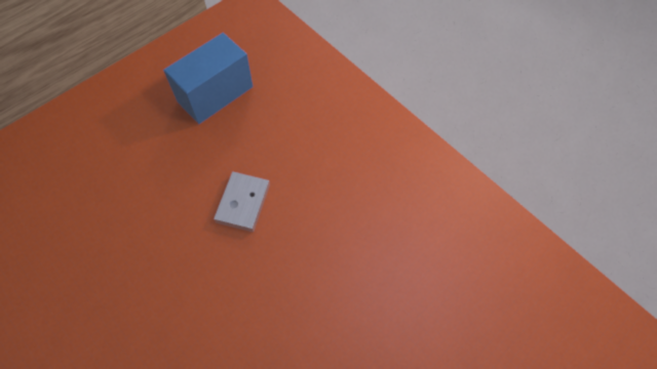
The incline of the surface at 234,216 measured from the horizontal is 1°.
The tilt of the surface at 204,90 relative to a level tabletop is 90°.
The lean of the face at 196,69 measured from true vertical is 90°.
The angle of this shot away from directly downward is 26°.
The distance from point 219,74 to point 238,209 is 17 cm.
